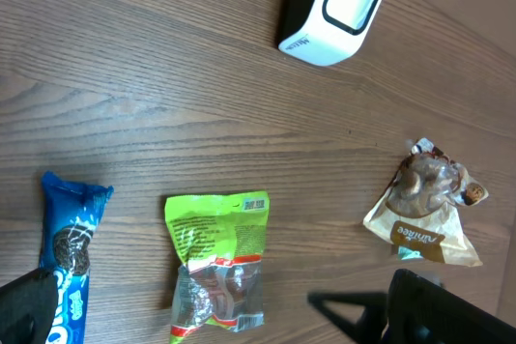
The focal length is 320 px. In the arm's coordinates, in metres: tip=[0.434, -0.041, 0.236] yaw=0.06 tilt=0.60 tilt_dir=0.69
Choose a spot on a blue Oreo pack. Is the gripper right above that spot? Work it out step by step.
Blue Oreo pack: at (75, 199)
Spot straight below the gripper: (99, 186)
Gap right in the picture ≈ -0.022 m
Gap up in the picture ≈ -0.009 m
Picture right, in the arm's axes = (cos(yaw), sin(yaw)) = (cos(0.06), sin(0.06)) = (0.998, 0.060)
Picture up, in the arm's axes = (-sin(yaw), cos(yaw)) = (-0.060, 0.998)
Move = gap right × picture right + gap up × picture up = -0.022 × (0.998, 0.060) + (-0.009) × (-0.060, 0.998) = (-0.021, -0.010) m
Target = tip + move = (0.434, -0.041) + (-0.021, -0.010) = (0.413, -0.051) m
Distance to move = √((-0.021)² + (-0.010)²) = 0.023 m
Lined up (within 0.02 m)? 0.023 ≥ 0.02, so no
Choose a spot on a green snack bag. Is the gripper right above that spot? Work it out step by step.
Green snack bag: at (215, 222)
Spot straight below the gripper: (99, 186)
Gap right in the picture ≈ 0.131 m
Gap up in the picture ≈ -0.054 m
Picture right, in the arm's axes = (cos(yaw), sin(yaw)) = (cos(0.06), sin(0.06)) = (0.998, 0.060)
Picture up, in the arm's axes = (-sin(yaw), cos(yaw)) = (-0.060, 0.998)
Move = gap right × picture right + gap up × picture up = 0.131 × (0.998, 0.060) + (-0.054) × (-0.060, 0.998) = (0.134, -0.046) m
Target = tip + move = (0.434, -0.041) + (0.134, -0.046) = (0.568, -0.087) m
Distance to move = √(0.134² + (-0.046)²) = 0.142 m
Lined up (within 0.02 m)? 0.142 ≥ 0.02, so no
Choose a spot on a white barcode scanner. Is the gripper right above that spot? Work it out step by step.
White barcode scanner: at (325, 24)
Spot straight below the gripper: (99, 186)
Gap right in the picture ≈ 0.231 m
Gap up in the picture ≈ 0.169 m
Picture right, in the arm's axes = (cos(yaw), sin(yaw)) = (cos(0.06), sin(0.06)) = (0.998, 0.060)
Picture up, in the arm's axes = (-sin(yaw), cos(yaw)) = (-0.060, 0.998)
Move = gap right × picture right + gap up × picture up = 0.231 × (0.998, 0.060) + 0.169 × (-0.060, 0.998) = (0.220, 0.183) m
Target = tip + move = (0.434, -0.041) + (0.220, 0.183) = (0.654, 0.142) m
Distance to move = √(0.220² + 0.183²) = 0.286 m
Lined up (within 0.02 m)? 0.286 ≥ 0.02, so no
